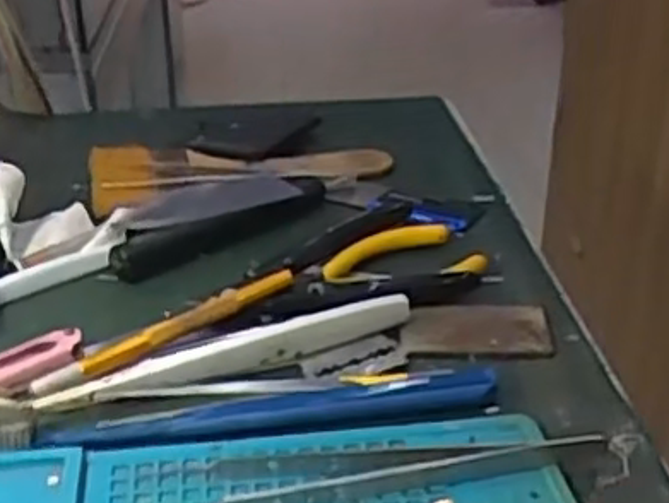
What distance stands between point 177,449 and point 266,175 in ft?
0.71

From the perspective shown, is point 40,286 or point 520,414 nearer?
point 520,414

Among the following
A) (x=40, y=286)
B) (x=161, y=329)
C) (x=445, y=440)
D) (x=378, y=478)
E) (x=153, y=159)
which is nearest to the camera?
(x=378, y=478)

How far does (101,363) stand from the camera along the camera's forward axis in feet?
1.26

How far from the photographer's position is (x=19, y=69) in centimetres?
63.2

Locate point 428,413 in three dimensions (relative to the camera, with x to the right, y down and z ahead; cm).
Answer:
(3.4, 5.9, 36.6)

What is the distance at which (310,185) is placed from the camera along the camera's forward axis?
52.8 cm

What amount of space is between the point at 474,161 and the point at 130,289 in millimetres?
215

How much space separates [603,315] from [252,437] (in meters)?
0.93

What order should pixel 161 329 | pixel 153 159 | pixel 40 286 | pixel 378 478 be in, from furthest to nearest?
pixel 153 159, pixel 40 286, pixel 161 329, pixel 378 478

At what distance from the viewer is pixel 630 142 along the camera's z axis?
1.16m

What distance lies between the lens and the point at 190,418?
0.36m

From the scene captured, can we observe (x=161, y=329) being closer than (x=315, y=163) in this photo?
Yes

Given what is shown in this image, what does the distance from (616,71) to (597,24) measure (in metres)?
0.07

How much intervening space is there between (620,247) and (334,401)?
0.91 meters

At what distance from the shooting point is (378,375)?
1.265 ft

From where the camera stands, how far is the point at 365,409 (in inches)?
14.25

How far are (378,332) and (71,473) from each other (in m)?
0.14

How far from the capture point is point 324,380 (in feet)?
1.26

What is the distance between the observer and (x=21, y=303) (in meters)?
0.44

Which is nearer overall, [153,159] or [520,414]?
[520,414]

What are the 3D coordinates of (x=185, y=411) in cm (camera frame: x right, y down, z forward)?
(-5.3, 5.7, 36.1)

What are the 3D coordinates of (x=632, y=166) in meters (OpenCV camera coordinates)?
(0.332, -0.093, 1.154)
